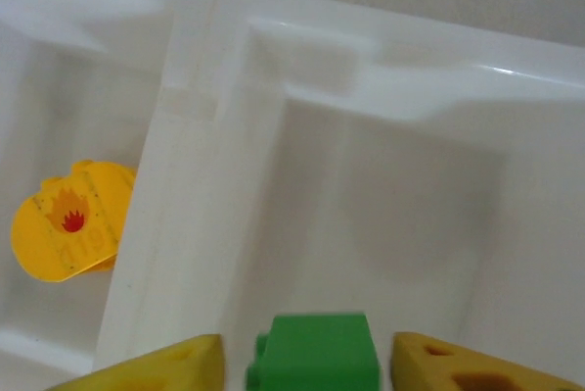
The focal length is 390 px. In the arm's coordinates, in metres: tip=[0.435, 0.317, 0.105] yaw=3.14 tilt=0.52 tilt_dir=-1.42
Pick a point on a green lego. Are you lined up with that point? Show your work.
Green lego: at (313, 370)
Spot straight below the gripper: (307, 355)
Error right in the image ~ 0.002 m
Error up in the image ~ 0.001 m
Image right, in the arm's axes = (cos(yaw), sin(yaw)) = (cos(3.14), sin(3.14)) = (-1.000, 0.002)
Image up, in the arm's axes = (-sin(yaw), cos(yaw)) = (-0.002, -1.000)
Move = error right * image right + error up * image up = 0.002 * (-1.000, 0.002) + 0.001 * (-0.002, -1.000) = (-0.002, -0.001) m
Goal = tip + move = (0.435, 0.317) + (-0.002, -0.001) = (0.433, 0.316) m
Distance to move = sqrt((-0.002)**2 + (-0.001)**2) = 0.002 m
Lined up (within 0.02 m)? 0.002 < 0.02, so yes
